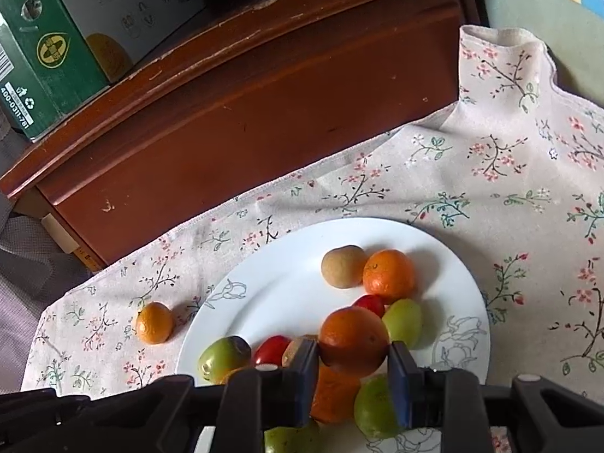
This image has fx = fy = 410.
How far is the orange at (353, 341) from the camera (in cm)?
14.5
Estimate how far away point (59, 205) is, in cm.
33.4
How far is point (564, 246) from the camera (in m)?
0.234
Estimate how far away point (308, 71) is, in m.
0.302
